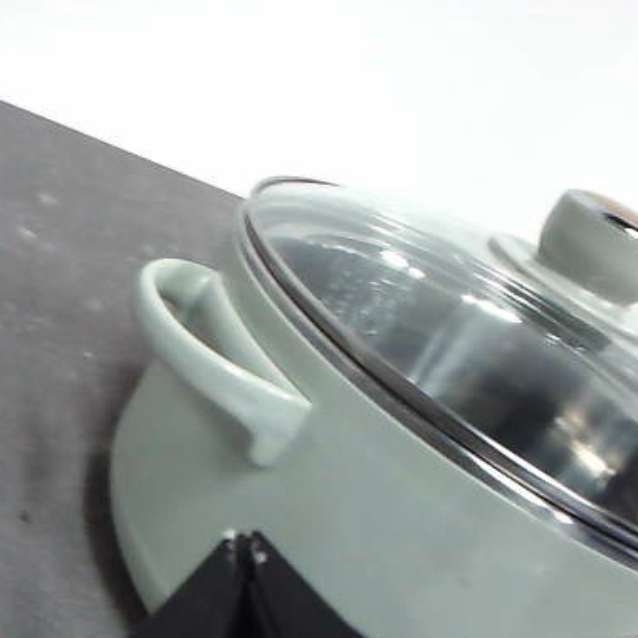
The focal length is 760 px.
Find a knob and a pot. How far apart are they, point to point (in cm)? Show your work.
Knob: at (595, 242), depth ≈ 25.1 cm
Pot: at (442, 407), depth ≈ 19.0 cm
Gap in the image plane ≈ 8.5 cm
Depth gap = 25.1 - 19.0 = 6.1 cm
Total distance = √(gap in the image plane² + depth gap²) = √(8.5² + 6.1²) = 10.5 cm
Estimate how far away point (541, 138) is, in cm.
85.8
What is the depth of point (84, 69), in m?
0.69
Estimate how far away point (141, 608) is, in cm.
28.3
